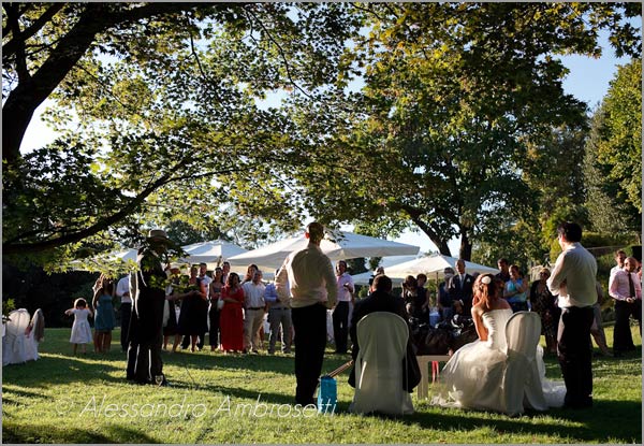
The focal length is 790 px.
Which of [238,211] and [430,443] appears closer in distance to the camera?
[430,443]

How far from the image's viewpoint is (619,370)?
11.9 m

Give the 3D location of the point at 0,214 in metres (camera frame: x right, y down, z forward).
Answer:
(-2.58, -0.07, 6.36)

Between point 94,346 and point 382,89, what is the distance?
401 inches

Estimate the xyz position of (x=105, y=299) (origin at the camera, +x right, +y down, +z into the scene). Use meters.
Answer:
(-4.63, 1.63, 16.94)

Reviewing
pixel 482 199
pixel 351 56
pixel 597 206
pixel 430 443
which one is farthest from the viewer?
pixel 597 206

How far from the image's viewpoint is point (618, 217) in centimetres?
5428

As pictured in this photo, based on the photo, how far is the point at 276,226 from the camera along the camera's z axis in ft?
30.1

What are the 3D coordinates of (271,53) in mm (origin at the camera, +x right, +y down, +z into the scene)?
(-661, -2199, 10258)

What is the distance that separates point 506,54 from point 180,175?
12.7 feet

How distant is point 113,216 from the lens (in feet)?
23.9

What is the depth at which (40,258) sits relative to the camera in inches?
361

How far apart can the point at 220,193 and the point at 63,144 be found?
2287mm

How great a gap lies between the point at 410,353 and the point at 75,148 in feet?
12.8

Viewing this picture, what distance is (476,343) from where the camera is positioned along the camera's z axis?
29.5 ft

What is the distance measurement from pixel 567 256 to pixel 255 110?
3792mm

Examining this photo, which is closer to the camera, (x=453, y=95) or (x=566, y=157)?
(x=453, y=95)

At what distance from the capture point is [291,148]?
27.3 feet

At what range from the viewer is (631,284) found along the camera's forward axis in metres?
15.0

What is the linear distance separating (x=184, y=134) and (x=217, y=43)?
278cm

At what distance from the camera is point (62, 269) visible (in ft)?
32.1

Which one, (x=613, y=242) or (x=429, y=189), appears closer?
(x=429, y=189)

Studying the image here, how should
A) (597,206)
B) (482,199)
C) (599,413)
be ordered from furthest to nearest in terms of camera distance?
1. (597,206)
2. (482,199)
3. (599,413)
